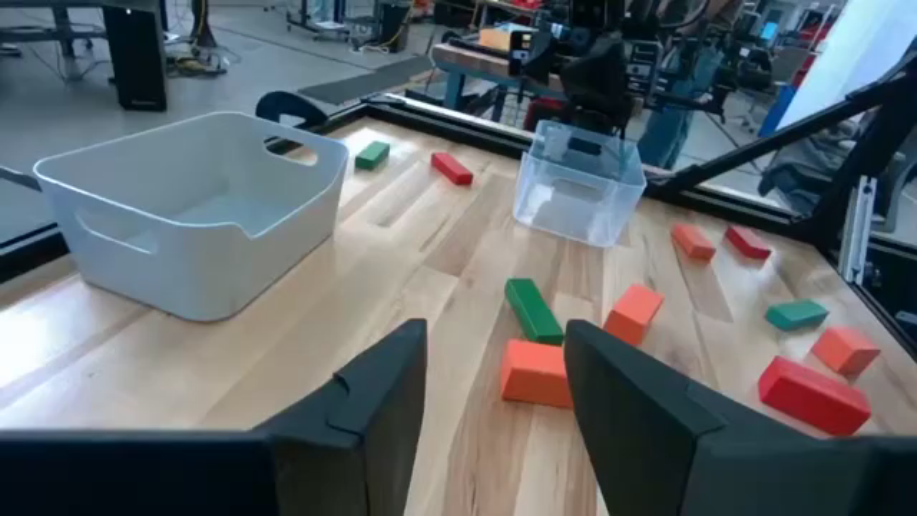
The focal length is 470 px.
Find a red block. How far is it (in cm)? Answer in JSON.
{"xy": [810, 396], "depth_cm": 34.3}
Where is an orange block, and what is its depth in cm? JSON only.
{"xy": [533, 371], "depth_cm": 29.9}
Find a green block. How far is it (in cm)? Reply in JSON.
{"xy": [539, 324], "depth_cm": 36.5}
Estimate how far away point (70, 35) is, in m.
2.860
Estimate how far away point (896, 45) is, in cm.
300.9
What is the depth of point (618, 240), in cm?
56.3
